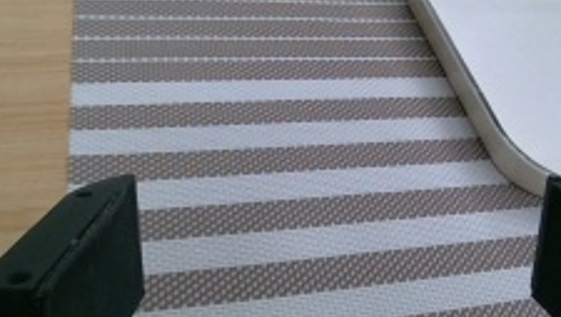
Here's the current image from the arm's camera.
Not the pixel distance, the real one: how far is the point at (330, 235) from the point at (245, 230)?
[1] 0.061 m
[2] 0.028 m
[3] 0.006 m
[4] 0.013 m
[2]
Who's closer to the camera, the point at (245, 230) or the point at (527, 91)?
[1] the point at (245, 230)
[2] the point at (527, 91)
[1]
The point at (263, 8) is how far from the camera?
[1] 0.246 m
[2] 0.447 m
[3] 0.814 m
[1]
